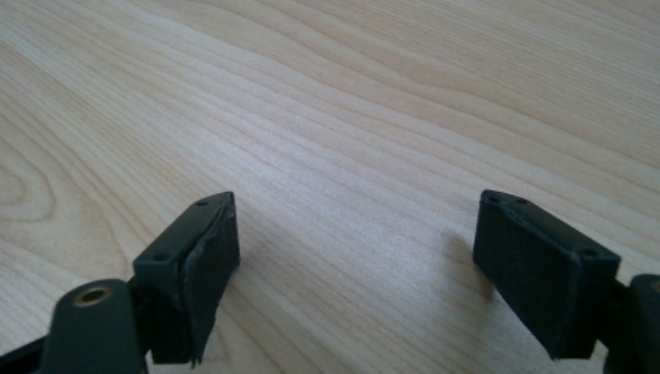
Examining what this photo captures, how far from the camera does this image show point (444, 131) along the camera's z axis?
13.2 centimetres

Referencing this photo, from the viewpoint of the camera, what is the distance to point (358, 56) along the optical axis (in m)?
0.151

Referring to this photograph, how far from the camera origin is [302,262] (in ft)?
0.353

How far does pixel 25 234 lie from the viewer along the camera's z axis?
111mm

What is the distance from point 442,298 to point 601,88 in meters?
0.119

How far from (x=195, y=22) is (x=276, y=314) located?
14.1cm

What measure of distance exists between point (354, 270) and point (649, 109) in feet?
0.459

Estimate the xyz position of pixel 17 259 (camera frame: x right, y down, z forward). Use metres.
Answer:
(-0.099, 0.023, 0.107)

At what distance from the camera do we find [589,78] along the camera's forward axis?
146 millimetres

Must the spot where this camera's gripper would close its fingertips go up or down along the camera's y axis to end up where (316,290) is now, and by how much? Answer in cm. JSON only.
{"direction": "down", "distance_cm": 2.5}

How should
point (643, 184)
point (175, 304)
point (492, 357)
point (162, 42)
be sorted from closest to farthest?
point (175, 304)
point (492, 357)
point (643, 184)
point (162, 42)

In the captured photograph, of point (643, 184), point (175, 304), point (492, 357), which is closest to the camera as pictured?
point (175, 304)

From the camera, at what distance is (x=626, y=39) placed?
0.157 m

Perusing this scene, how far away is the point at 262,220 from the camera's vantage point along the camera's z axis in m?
0.114

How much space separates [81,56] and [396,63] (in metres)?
0.141

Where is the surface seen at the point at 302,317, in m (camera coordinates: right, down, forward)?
(-0.008, 0.038, 0.100)

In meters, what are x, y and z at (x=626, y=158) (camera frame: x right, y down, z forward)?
(0.113, -0.011, 0.127)

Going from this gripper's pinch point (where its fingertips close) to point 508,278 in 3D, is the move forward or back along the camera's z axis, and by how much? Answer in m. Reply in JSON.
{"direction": "back", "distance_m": 0.034}

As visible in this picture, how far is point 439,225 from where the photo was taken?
0.114 m

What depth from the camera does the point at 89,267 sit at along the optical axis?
0.347 feet

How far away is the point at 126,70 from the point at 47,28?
0.054 m

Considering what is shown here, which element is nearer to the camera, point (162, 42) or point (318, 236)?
point (318, 236)

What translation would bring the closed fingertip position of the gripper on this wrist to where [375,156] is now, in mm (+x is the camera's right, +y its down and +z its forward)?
(8, -18, 14)

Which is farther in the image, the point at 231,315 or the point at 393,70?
the point at 393,70

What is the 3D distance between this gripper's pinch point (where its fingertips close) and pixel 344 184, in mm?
11

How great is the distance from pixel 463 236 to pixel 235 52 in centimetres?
12.3

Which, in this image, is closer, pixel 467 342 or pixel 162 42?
pixel 467 342
